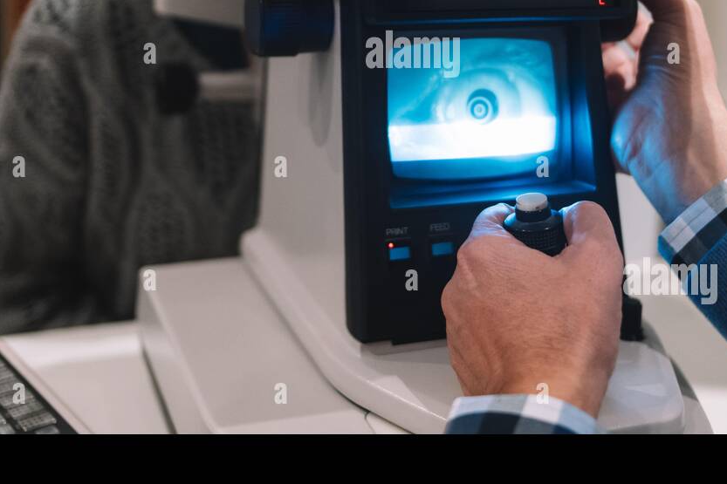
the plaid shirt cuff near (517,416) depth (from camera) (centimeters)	66.6
